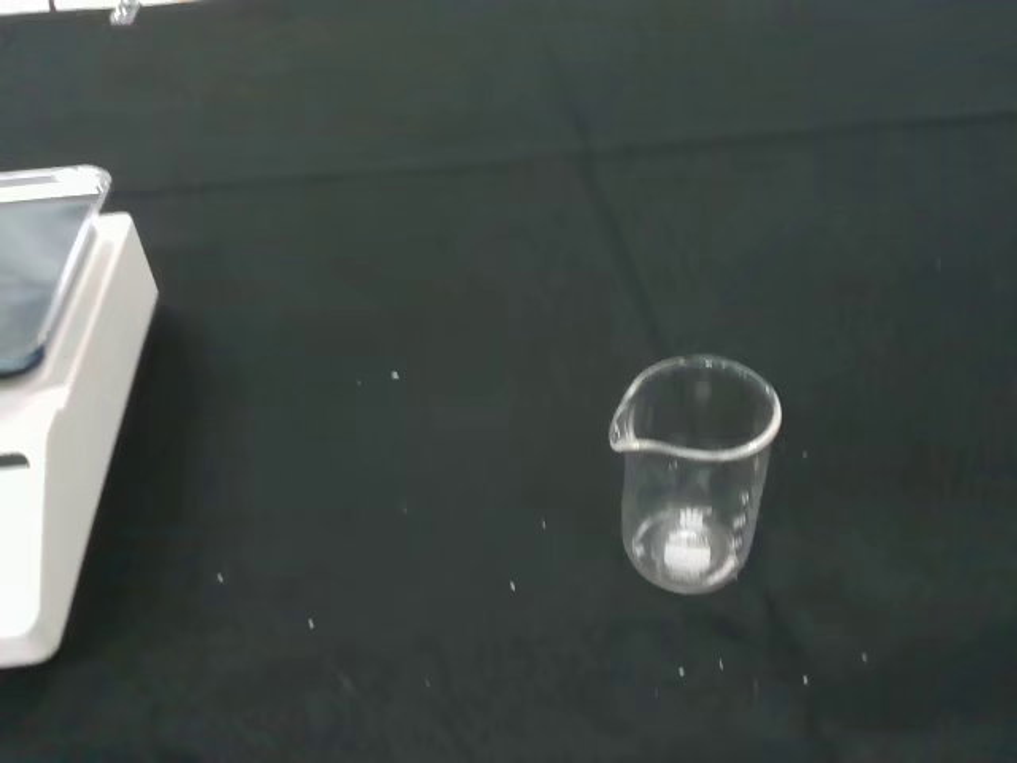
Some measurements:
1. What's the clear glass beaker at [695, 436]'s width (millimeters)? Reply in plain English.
About 49 mm.
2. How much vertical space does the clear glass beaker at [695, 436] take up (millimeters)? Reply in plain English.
I'd say 75 mm.
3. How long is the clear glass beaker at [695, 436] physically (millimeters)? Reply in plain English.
That's around 89 mm.
